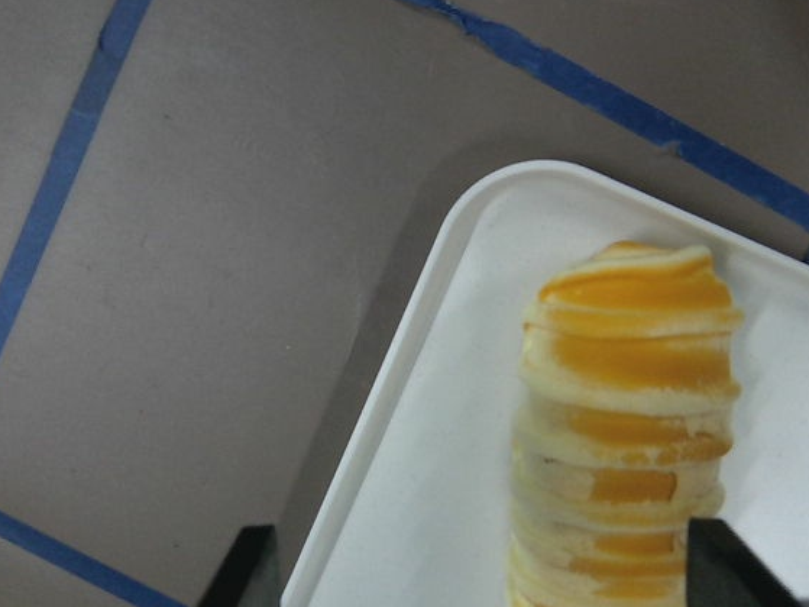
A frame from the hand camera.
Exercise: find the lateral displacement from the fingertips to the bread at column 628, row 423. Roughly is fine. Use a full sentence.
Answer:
The off-center distance of the bread at column 628, row 423 from the gripper centerline is 4 cm to the right.
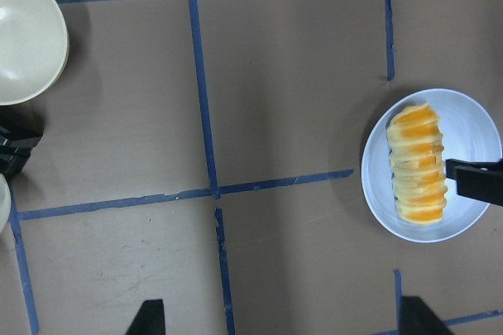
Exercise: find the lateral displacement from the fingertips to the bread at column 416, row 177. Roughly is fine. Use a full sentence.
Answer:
The off-center distance of the bread at column 416, row 177 from the gripper centerline is 19 cm to the right.
